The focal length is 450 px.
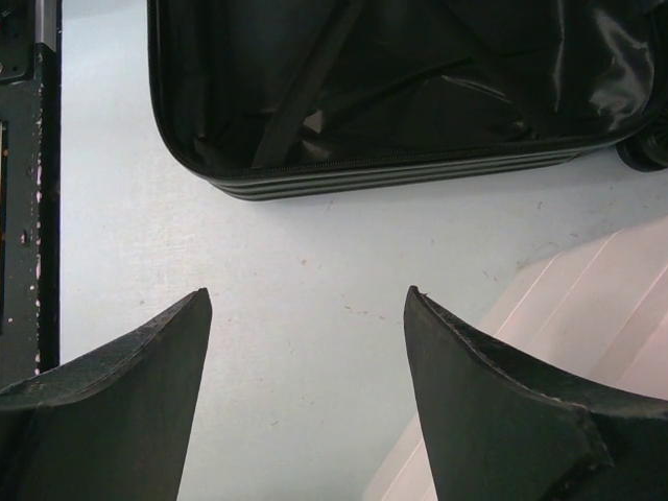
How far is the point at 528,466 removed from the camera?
0.222 ft

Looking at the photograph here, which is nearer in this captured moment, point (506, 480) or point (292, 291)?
point (506, 480)

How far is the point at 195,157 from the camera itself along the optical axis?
333mm

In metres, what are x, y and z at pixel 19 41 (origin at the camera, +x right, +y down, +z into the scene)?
(-0.342, -0.227, 0.466)

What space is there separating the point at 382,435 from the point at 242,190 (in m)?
0.234

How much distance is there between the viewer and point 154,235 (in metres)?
0.427

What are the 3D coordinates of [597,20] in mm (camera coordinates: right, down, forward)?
(197, -173, 346)

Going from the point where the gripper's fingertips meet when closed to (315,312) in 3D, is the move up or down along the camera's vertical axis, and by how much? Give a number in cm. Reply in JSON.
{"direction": "down", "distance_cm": 3.8}

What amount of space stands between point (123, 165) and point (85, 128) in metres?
0.063

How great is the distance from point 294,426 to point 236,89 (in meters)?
0.313

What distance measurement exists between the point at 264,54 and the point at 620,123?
0.986 ft

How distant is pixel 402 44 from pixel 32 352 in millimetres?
457

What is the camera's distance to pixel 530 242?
1.280ft

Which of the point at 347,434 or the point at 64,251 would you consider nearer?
the point at 347,434

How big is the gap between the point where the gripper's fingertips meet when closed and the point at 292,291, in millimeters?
259

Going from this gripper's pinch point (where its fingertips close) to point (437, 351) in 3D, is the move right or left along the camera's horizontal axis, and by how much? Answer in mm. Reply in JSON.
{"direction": "right", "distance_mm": 35}

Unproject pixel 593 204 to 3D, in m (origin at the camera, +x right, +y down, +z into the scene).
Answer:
(0.218, -0.039, 0.390)

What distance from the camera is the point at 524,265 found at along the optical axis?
1.272ft

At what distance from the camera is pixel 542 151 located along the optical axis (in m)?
0.310

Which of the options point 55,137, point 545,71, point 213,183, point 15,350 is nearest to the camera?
point 213,183

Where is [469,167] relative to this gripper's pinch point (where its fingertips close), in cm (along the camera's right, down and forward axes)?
(11.4, -8.2, 20.7)

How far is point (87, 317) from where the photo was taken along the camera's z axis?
42.2 cm

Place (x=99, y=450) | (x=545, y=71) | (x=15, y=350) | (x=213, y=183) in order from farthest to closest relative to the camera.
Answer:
(x=15, y=350), (x=545, y=71), (x=213, y=183), (x=99, y=450)

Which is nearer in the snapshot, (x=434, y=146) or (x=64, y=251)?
(x=434, y=146)

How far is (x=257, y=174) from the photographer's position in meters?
0.319

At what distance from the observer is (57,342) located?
42.5cm

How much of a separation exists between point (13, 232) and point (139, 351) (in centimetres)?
45.9
